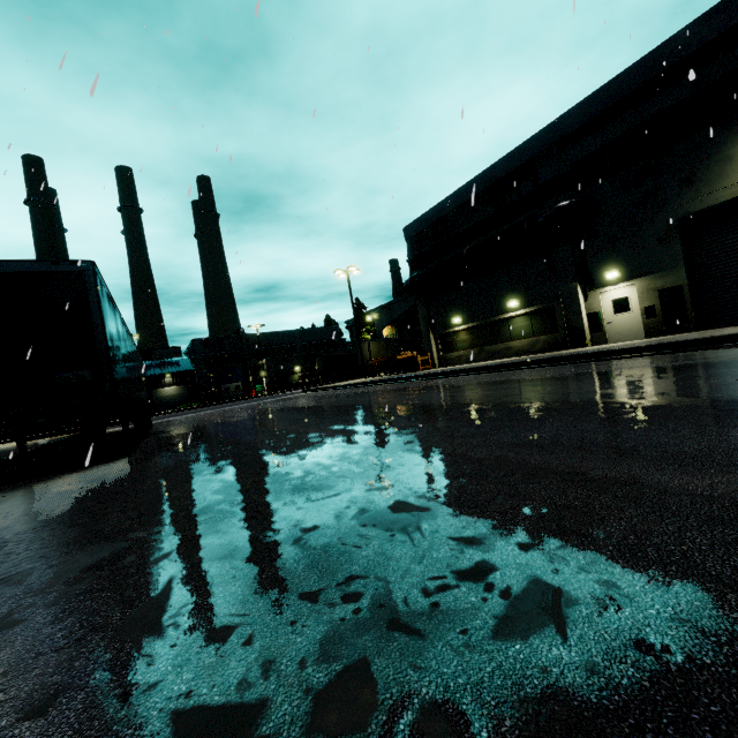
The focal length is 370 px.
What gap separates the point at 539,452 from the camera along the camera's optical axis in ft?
9.87

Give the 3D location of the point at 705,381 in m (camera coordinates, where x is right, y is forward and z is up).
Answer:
(4.47, 4.91, -0.16)

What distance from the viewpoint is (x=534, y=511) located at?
1.97 m

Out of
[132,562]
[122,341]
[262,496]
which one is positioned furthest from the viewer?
[122,341]

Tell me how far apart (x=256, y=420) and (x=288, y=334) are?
53.8 meters

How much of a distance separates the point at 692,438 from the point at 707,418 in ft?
2.36

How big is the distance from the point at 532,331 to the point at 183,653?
21772mm

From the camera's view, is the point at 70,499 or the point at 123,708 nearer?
the point at 123,708

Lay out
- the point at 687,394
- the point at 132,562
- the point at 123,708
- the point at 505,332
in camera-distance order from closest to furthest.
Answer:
the point at 123,708, the point at 132,562, the point at 687,394, the point at 505,332

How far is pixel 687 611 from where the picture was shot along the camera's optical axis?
44.3 inches

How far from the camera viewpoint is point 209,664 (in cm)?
125

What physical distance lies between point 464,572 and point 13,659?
6.04 ft

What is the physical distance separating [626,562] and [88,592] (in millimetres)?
2549

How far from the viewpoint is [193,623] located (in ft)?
4.93

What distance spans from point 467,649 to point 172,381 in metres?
67.6

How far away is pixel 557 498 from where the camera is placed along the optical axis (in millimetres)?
2080

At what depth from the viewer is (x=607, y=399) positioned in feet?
15.8

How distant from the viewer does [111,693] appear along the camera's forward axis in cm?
120

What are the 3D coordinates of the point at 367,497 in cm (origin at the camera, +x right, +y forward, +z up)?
(-1, 264, -92)

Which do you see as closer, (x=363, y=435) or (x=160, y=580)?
(x=160, y=580)

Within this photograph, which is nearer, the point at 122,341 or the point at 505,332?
the point at 122,341

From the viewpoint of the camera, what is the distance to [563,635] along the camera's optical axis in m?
1.12

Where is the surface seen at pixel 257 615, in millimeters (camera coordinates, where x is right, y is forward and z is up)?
(-447, 1482, -989)
